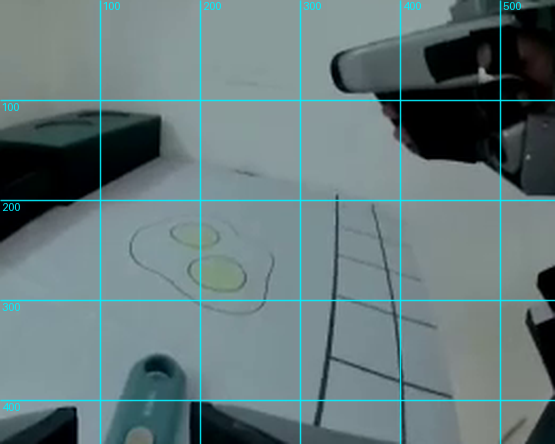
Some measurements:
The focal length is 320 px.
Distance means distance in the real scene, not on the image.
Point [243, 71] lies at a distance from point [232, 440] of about 0.466 m.
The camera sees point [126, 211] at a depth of 0.310 m.
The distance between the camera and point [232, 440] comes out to 0.066 m.
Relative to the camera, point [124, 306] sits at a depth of 0.190 m.
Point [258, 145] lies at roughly 0.484 m from the camera.
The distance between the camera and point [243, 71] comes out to 0.450 m.
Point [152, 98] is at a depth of 0.476 m.
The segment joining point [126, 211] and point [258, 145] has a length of 0.238 m.
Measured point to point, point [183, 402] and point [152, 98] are 0.467 m apart.
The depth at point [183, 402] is 0.143 m.
